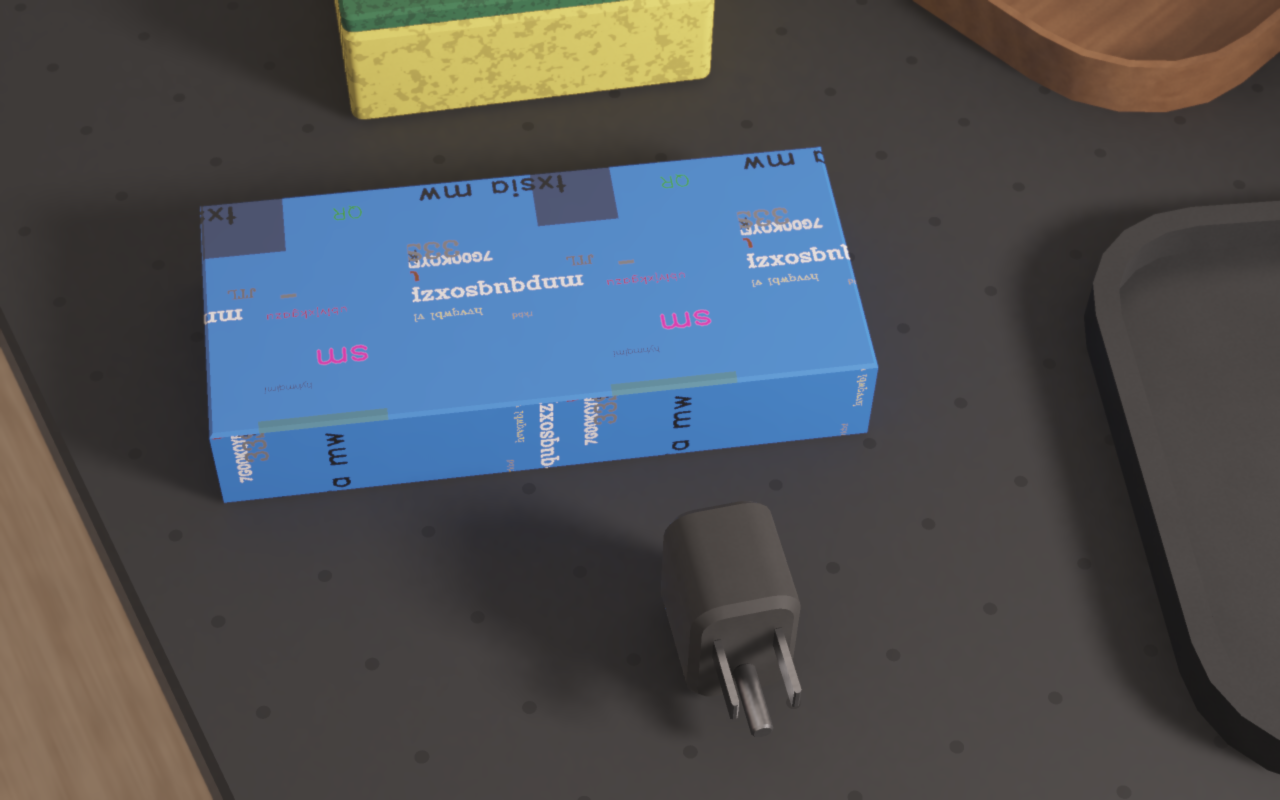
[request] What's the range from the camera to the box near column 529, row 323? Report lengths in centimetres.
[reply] 50.2
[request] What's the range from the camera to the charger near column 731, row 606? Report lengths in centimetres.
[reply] 44.9
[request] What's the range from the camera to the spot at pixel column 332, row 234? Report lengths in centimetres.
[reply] 51.6
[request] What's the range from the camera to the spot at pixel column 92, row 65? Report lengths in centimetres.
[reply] 58.2
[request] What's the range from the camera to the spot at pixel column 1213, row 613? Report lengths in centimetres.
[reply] 48.7
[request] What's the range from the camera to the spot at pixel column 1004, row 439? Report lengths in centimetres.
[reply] 51.8
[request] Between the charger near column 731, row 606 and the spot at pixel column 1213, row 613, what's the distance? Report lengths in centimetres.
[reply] 11.2
